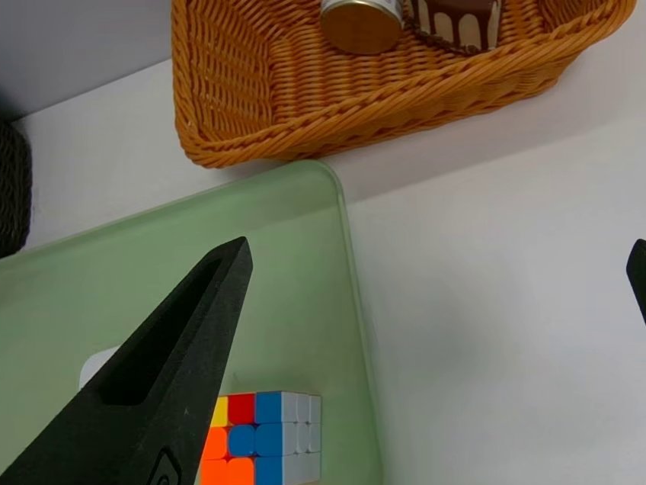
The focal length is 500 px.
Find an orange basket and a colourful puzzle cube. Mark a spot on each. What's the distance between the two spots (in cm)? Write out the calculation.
Orange basket: pixel (280, 97), depth ≈ 41.0 cm
Colourful puzzle cube: pixel (260, 456), depth ≈ 28.8 cm
Difference in the image plane ≈ 25.4 cm
Depth difference = 41.0 − 28.8 = 12.2 cm
Total distance = √(difference in the image plane² + depth difference²) = √(25.4² + 12.2²) = 28.2 cm
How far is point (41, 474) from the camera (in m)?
0.061
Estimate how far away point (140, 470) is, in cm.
6.7
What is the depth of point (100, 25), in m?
0.428
